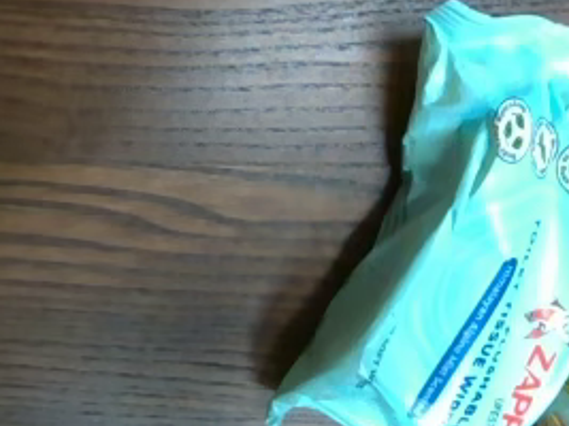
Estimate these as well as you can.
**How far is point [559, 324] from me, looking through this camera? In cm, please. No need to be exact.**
18 cm, roughly.

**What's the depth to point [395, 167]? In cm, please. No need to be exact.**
The camera is 20 cm from point [395, 167].

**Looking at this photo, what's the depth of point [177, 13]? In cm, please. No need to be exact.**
I'd estimate 18 cm.

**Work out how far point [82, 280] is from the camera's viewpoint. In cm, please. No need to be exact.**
Roughly 19 cm from the viewpoint.

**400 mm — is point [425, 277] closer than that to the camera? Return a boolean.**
true

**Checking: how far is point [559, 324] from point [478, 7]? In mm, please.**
I get 85 mm.

